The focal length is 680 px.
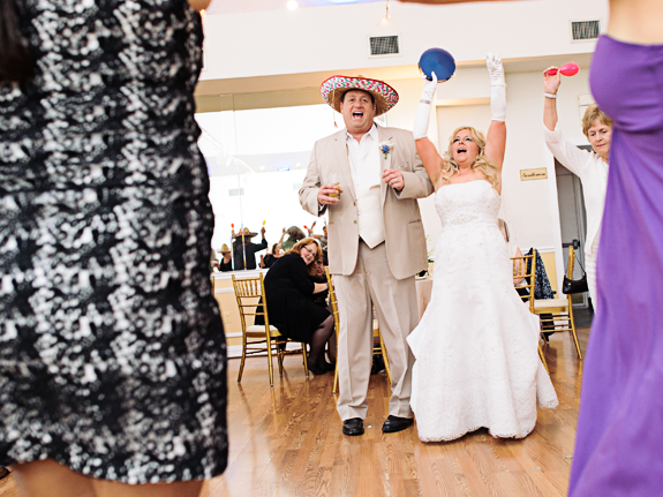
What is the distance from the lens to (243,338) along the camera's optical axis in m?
5.79

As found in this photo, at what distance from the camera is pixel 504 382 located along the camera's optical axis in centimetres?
311

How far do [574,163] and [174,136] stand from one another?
8.84 feet

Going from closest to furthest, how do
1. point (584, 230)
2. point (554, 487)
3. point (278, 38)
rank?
point (554, 487) → point (278, 38) → point (584, 230)

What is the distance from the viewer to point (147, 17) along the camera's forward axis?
752 millimetres

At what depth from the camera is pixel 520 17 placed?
7212mm

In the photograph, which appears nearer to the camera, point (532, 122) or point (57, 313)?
point (57, 313)

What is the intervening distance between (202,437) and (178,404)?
0.17 feet

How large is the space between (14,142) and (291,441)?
3.04 m

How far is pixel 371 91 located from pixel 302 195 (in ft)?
2.36

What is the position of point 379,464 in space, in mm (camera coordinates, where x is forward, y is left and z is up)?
(2959, -213, -937)

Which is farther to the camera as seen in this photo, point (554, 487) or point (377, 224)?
point (377, 224)

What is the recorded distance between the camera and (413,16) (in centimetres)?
731

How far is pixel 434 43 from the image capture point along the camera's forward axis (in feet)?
24.0

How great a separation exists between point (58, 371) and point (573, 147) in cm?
281

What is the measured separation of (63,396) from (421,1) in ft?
2.03

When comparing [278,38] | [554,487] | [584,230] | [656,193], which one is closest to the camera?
[656,193]

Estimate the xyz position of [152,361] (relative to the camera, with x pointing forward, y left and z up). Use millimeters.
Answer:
(751, 192, -122)

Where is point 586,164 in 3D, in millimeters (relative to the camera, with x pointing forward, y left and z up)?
(3024, -1170, 386)

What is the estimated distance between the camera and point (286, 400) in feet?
15.6

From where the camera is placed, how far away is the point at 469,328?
325cm

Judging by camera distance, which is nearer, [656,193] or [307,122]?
[656,193]

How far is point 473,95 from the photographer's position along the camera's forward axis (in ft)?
25.2
